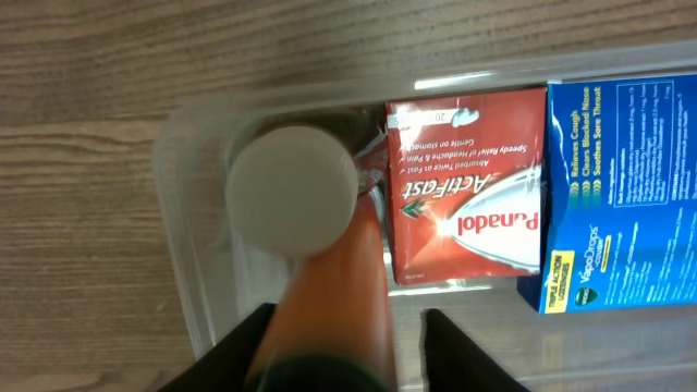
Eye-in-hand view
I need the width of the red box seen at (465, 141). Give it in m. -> 0.069 meters
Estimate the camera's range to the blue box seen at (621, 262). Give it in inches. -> 6.6 inches
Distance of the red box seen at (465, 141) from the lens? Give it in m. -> 0.155 meters
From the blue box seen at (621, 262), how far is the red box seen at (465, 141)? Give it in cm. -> 9.7 centimeters
